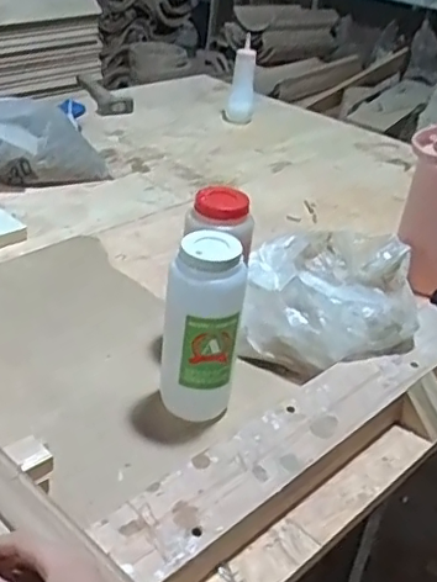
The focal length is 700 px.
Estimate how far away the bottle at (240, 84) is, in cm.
169.7
